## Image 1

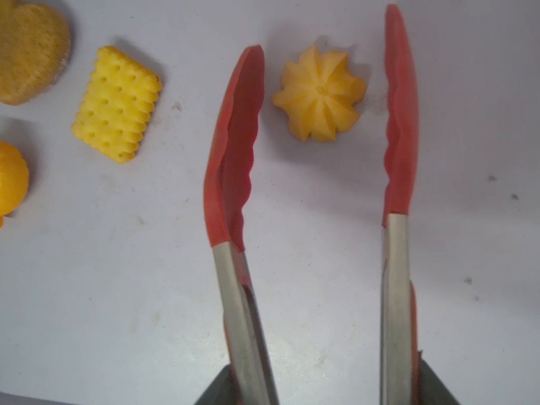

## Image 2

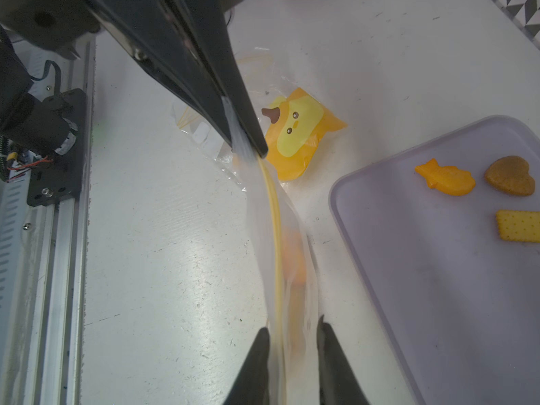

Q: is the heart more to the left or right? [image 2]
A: right
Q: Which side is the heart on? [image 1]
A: left
